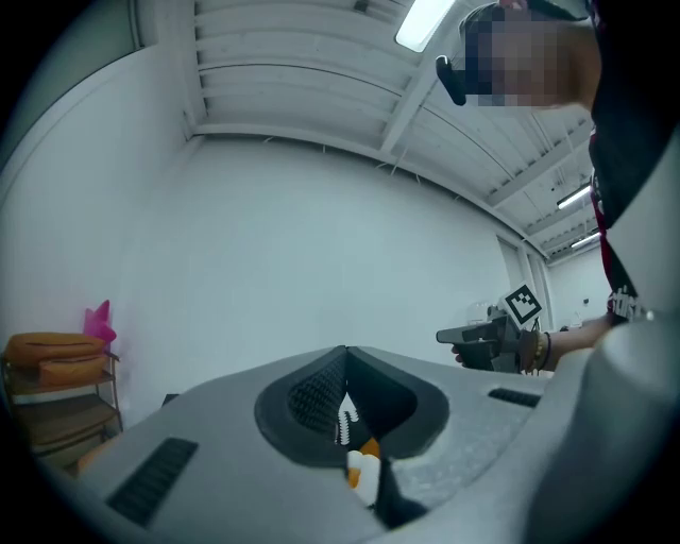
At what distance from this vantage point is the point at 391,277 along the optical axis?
1.103 metres

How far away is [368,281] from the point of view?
3.428 feet

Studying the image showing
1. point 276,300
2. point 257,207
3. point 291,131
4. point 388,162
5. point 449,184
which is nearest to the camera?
point 276,300

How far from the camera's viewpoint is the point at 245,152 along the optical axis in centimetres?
112.3

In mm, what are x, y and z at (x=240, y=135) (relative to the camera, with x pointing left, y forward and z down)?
(1003, 1155, -1324)

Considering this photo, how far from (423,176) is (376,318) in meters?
1.541

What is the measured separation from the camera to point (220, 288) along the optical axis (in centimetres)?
78.0

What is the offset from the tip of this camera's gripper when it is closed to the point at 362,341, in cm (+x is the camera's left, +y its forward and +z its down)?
(-11.8, 79.9, 38.5)

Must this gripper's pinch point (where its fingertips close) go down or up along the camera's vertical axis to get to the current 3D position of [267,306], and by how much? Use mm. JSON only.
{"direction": "down", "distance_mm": 157}

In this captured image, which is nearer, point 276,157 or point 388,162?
point 276,157

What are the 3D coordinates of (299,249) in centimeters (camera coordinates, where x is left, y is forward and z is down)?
(26.9, 98.6, -12.3)

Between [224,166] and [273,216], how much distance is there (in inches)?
28.27

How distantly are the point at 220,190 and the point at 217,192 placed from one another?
29 mm

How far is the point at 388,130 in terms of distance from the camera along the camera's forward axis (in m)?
1.127

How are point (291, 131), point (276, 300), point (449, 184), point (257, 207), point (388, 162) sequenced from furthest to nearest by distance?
point (449, 184) → point (388, 162) → point (291, 131) → point (257, 207) → point (276, 300)

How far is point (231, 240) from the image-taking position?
2.879 feet

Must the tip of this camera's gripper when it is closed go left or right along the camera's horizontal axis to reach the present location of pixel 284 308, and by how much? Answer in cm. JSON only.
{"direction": "left", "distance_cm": 32.9}

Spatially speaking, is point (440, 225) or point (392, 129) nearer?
point (392, 129)

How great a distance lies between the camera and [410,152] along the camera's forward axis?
4.565 ft

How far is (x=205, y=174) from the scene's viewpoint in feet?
3.126

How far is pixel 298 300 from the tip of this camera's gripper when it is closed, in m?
0.829

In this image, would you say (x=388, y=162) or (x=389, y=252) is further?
(x=388, y=162)

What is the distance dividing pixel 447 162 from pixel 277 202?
6.055ft

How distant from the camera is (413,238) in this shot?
1.285m

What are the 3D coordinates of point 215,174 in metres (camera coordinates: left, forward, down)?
(1.015, 0.976, -0.754)

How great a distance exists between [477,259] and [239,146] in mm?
2727

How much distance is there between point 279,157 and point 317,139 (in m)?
0.365
